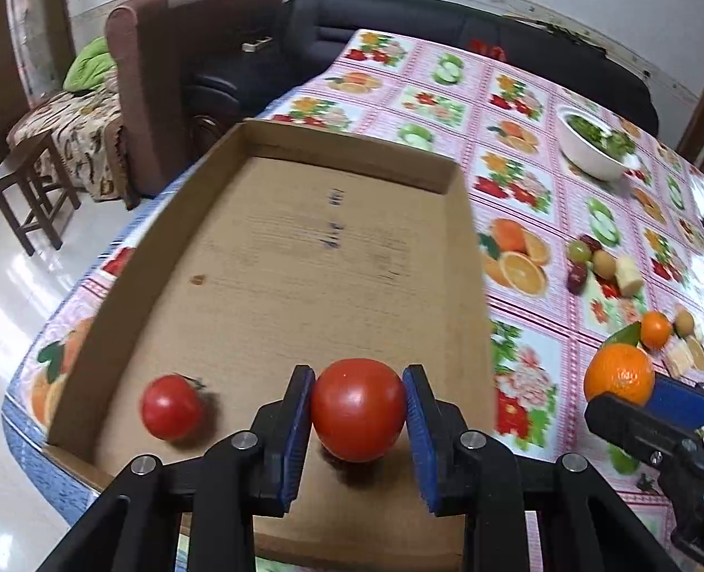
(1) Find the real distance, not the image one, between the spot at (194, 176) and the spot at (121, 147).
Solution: ~53.5 inches
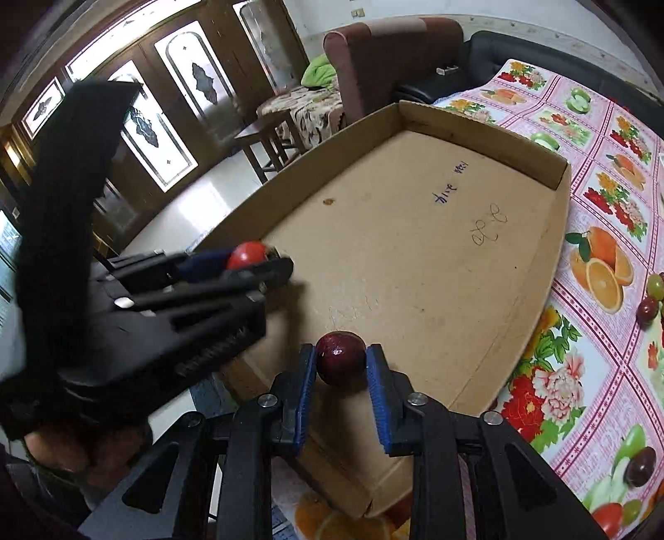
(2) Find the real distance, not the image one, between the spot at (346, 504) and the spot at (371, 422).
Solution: ~2.0 inches
